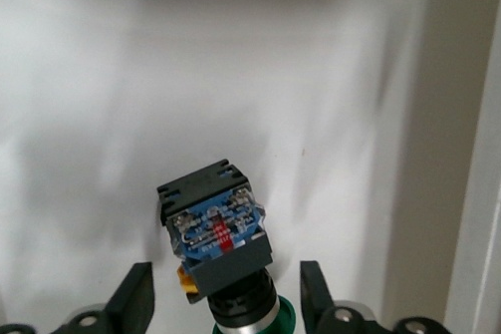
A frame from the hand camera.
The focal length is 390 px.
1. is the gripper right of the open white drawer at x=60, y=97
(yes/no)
yes
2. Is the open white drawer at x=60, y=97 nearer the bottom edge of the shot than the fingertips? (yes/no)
no
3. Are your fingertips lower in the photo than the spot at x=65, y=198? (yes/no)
yes
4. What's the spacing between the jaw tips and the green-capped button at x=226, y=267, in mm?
16 mm
